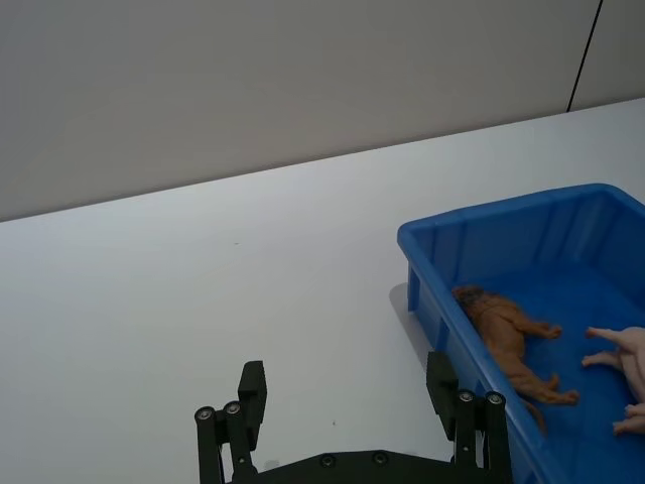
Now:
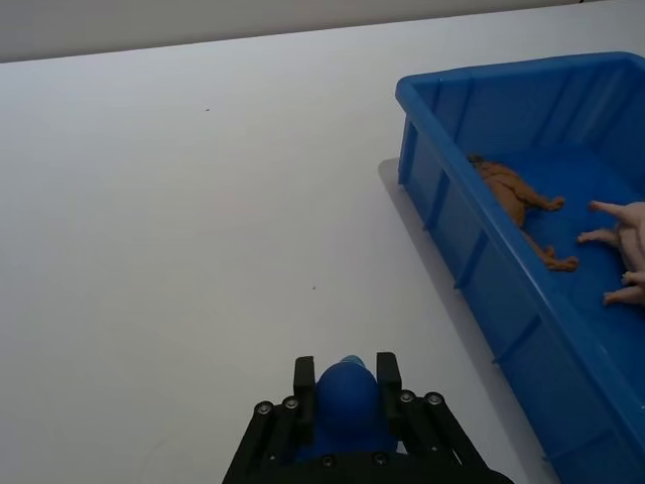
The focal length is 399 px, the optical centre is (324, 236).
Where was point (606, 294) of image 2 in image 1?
[614, 424]
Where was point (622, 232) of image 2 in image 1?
[623, 357]
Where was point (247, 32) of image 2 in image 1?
[269, 162]
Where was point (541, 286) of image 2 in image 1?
[532, 443]
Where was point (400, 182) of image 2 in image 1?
[410, 309]
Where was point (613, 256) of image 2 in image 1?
[619, 379]
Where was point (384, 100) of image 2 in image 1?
[392, 222]
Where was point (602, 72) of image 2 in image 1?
[583, 202]
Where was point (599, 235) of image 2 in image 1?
[601, 359]
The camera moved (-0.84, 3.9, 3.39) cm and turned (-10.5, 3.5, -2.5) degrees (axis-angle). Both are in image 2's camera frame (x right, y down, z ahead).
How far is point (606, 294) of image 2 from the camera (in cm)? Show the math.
Match in image 1: (614, 424)
Lens distortion: small
Corrected for the turn = (614, 424) rotated by (10.5, -3.5, 2.5) degrees = (555, 346)
Disparity in y = 346 − 294 = 52 px
Pixels from centre = 346 − 236 = 110 px
Depth = (focal length × move down − pixels from centre × move ahead) ÷ disparity = (399 × 3.9 − 110 × 3.39) ÷ 52 = (1556.1 − 372.9) ÷ 52 = 1183.2 ÷ 52 = 22.8 cm
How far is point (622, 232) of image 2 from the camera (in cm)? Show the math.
Match in image 1: (623, 357)
Lens distortion: small
Corrected for the turn = (623, 357) rotated by (10.5, -3.5, 2.5) degrees = (573, 289)
Disparity in y = 289 − 232 = 57 px
Pixels from centre = 289 − 236 = 53 px
Depth = (focal length × move down − pixels from centre × move ahead) ÷ disparity = (399 × 3.9 − 53 × 3.39) ÷ 57 = (1556.1 − 179.67) ÷ 57 = 1376.43 ÷ 57 = 24.1 cm
